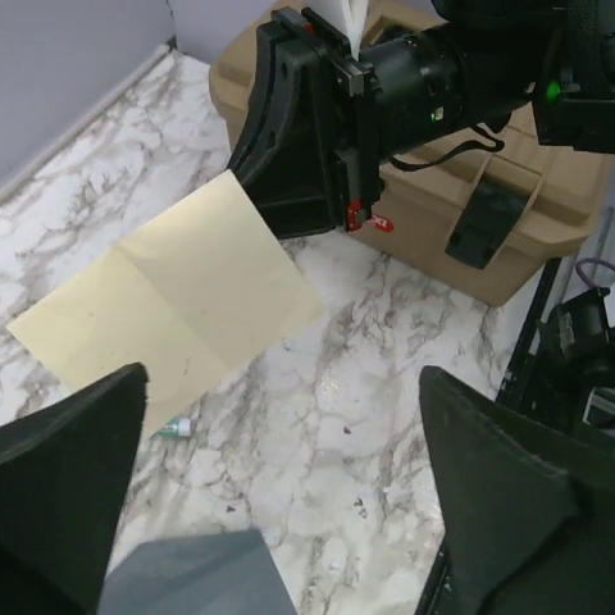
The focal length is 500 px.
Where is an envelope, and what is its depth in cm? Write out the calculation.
Pixel: (200, 288)
Opposite edges: (68, 385), (276, 239)
Size in pixels = sqrt((276 - 68)^2 + (385 - 239)^2) = 254 px
Physical size ≈ 13.9 cm
Depth = focal length * physical size / size in pixels = 500 * 13.9 / 254 = 27.4 cm
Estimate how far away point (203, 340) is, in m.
0.30
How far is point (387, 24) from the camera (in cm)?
59.5
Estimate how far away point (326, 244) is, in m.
0.70
